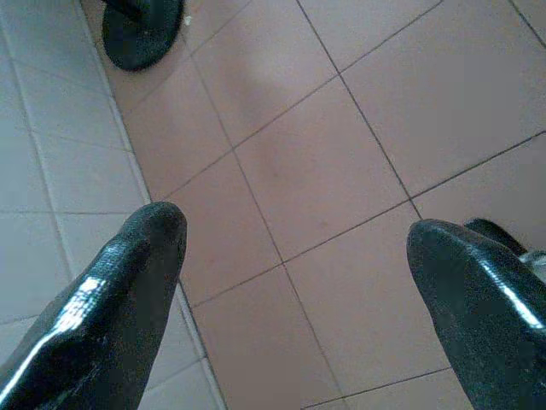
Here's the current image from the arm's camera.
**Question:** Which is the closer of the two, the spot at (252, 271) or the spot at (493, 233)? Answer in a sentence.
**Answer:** Of the two, the spot at (252, 271) and the spot at (493, 233), the one nearest the camera is the spot at (493, 233).

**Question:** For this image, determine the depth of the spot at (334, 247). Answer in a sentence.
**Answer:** From the viewpoint of this photo, the spot at (334, 247) is 707 mm away.

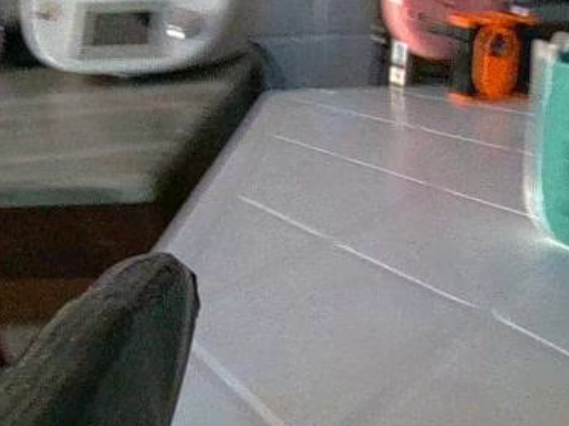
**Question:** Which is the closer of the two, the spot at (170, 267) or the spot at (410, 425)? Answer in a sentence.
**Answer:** Of the two, the spot at (170, 267) and the spot at (410, 425), the one nearest the camera is the spot at (170, 267).

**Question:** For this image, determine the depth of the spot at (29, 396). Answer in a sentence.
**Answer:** From the viewpoint of this photo, the spot at (29, 396) is 63 mm away.

